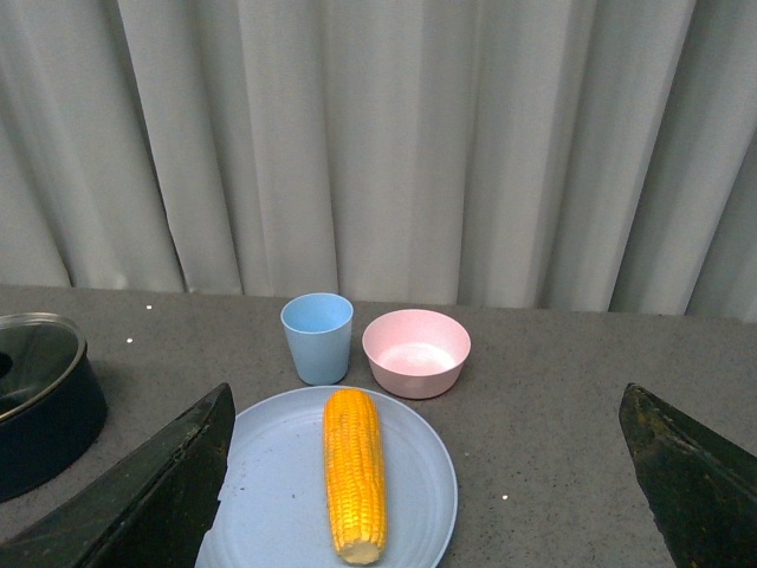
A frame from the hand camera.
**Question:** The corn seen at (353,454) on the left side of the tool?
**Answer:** Yes.

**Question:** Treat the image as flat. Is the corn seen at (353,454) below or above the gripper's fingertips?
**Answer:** Below.

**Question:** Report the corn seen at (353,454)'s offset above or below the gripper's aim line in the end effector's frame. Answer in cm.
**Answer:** down: 24.2

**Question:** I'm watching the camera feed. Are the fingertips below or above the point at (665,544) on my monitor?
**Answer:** Above.

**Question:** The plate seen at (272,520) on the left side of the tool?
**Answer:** Yes.

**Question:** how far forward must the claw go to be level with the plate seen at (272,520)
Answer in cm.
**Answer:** 16.3

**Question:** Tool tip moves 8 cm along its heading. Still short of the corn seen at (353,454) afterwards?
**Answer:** Yes.

